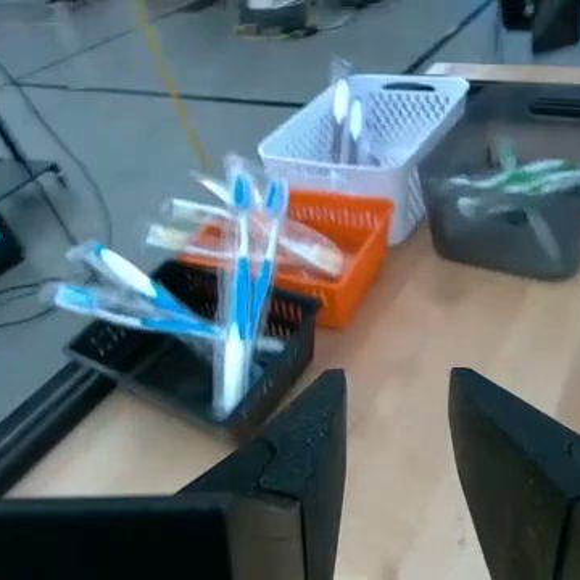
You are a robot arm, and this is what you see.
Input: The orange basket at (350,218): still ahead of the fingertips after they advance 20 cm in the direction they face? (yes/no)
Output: Yes.
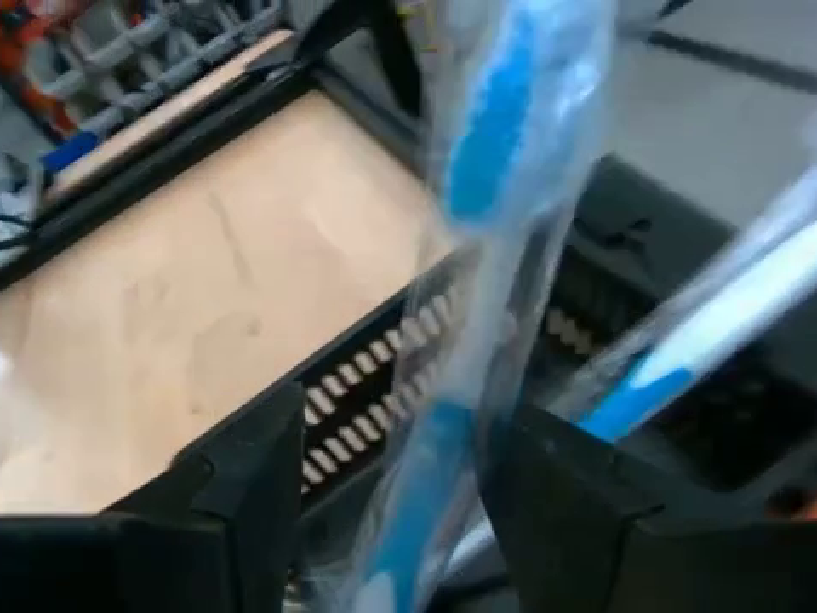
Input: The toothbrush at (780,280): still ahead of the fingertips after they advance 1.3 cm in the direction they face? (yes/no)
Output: Yes.
